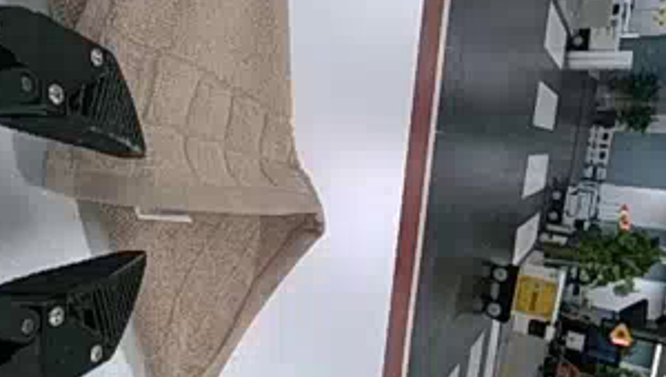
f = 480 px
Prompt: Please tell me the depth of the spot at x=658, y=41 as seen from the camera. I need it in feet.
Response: Approximately 40.0 ft

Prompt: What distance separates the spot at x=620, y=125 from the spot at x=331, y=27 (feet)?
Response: Approximately 48.2 ft

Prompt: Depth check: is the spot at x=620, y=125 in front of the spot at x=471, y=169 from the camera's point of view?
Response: No

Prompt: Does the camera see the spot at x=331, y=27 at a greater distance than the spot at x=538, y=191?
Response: No

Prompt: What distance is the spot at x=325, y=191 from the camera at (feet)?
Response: Approximately 1.3 ft

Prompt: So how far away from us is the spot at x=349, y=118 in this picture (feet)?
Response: Approximately 1.3 ft

